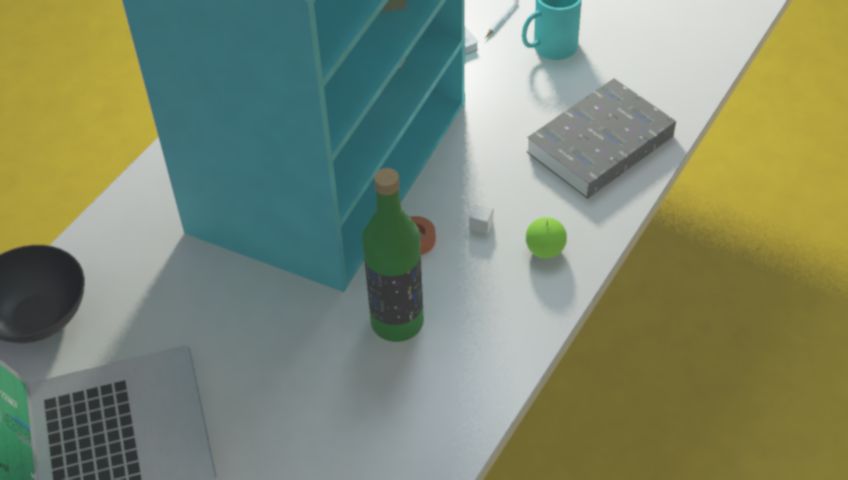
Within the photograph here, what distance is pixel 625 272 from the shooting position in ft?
9.092

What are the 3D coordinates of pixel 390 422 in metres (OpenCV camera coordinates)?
(-0.045, 0.244, 1.739)

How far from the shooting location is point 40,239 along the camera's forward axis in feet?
9.439

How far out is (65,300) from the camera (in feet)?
6.163

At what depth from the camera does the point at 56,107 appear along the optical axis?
3143mm

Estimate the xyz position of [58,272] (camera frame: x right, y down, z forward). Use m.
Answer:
(-0.531, 0.047, 1.889)

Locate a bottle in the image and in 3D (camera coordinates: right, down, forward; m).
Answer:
(393, 264), at (-0.040, 0.032, 1.689)

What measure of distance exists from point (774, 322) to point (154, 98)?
1.477 meters

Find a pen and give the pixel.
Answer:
[501,18]

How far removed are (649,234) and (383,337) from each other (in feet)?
3.811

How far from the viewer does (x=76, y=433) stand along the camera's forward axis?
172.9 centimetres

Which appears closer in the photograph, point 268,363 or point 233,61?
point 233,61

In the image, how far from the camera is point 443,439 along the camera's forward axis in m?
1.720

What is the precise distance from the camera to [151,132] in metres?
3.080

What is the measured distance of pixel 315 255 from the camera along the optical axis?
6.048 ft

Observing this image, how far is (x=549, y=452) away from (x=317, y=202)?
961mm

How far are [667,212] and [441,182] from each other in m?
1.003

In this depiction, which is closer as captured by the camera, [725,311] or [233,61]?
[233,61]

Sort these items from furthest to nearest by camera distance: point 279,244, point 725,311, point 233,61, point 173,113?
point 725,311 → point 279,244 → point 173,113 → point 233,61
